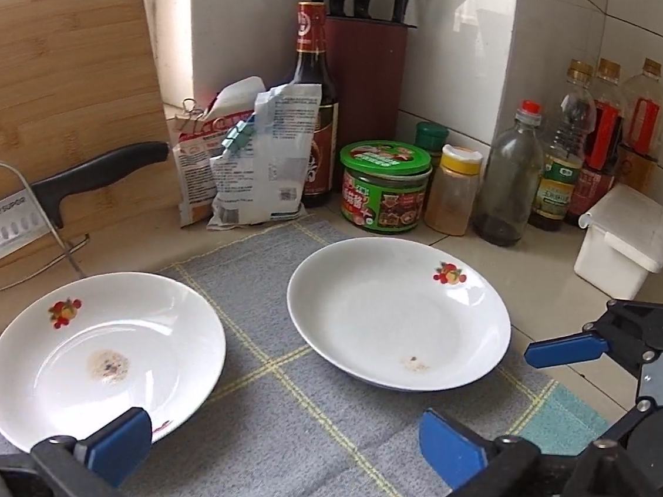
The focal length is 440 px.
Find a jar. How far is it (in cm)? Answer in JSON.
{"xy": [384, 173], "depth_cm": 42.6}
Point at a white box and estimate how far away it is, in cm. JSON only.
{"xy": [629, 236], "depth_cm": 37.0}
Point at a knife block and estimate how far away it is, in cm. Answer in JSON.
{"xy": [364, 48], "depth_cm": 43.3}
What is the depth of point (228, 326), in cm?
35.3
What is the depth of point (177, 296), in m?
0.338
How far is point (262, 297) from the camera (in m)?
0.383
